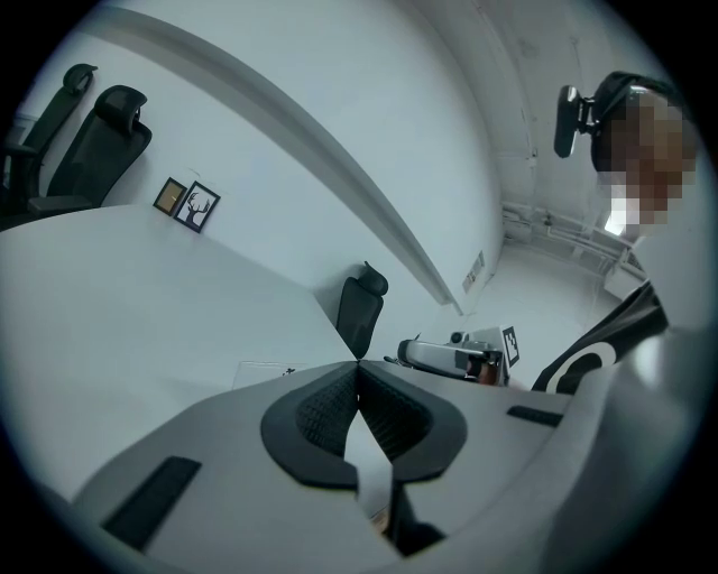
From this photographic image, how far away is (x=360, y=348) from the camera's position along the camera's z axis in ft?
3.849

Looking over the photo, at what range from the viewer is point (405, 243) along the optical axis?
129.1cm

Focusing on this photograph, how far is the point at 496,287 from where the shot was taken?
2.285 metres

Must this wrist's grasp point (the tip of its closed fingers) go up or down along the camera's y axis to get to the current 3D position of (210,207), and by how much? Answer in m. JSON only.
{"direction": "up", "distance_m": 0.406}

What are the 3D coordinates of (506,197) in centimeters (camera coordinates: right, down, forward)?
(202.7, -118.8, 171.6)

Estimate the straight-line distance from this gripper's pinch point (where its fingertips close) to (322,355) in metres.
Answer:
0.426

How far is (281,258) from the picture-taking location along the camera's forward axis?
0.876 metres

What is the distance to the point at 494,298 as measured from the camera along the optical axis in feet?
7.389

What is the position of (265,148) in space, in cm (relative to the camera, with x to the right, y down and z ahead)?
(-43.8, -64.7, 61.4)

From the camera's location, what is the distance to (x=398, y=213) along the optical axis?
38.27 inches

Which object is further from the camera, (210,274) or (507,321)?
(507,321)

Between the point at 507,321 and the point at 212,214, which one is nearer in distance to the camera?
the point at 212,214

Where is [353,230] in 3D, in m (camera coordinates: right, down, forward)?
(-0.025, -0.343, 1.036)

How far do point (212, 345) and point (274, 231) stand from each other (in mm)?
688

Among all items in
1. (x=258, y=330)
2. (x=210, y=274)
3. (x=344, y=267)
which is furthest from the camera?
(x=344, y=267)

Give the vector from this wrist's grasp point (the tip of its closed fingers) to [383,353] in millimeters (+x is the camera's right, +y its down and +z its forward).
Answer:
(266, 700, 1643)

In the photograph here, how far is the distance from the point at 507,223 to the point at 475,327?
1717mm

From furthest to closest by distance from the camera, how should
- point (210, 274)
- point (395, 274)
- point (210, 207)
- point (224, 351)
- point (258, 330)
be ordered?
point (395, 274), point (210, 207), point (210, 274), point (258, 330), point (224, 351)

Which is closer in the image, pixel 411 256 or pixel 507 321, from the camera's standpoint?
pixel 411 256

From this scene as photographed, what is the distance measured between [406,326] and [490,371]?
1.707m

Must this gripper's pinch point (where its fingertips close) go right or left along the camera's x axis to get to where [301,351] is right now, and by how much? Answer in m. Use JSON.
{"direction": "left", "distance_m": 0.166}

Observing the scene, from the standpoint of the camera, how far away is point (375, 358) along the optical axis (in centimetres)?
170.4

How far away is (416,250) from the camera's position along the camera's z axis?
1.320 metres

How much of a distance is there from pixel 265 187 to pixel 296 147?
259 millimetres

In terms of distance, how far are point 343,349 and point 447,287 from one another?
1506 millimetres

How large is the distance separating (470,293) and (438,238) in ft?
4.624

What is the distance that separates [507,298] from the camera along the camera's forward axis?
83.10 inches
